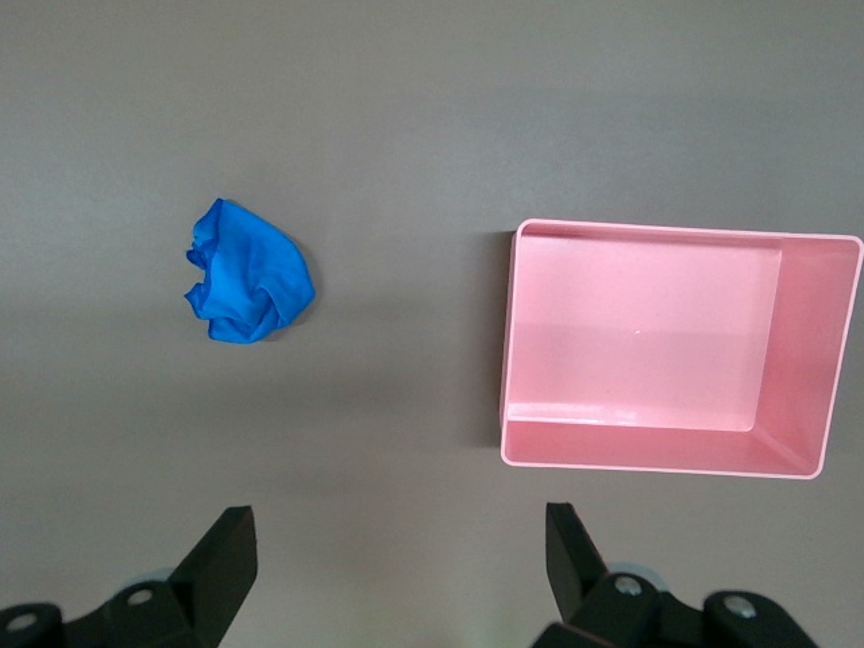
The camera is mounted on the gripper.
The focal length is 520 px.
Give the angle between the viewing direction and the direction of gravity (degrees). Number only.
11
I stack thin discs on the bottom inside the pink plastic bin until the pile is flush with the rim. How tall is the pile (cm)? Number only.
8.9
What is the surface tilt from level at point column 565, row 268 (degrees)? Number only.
1
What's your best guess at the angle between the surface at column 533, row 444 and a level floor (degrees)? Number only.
86
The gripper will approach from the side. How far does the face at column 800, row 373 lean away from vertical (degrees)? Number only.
5
